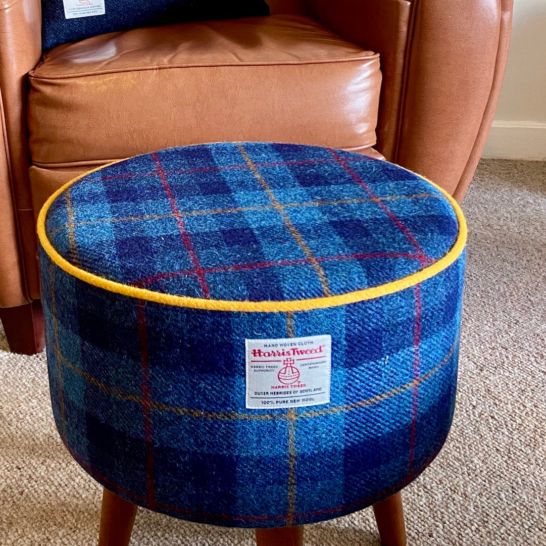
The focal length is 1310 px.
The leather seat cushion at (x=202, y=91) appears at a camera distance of one hundred seventy-three centimetres.
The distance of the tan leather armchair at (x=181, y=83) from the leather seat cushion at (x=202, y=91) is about three centimetres.
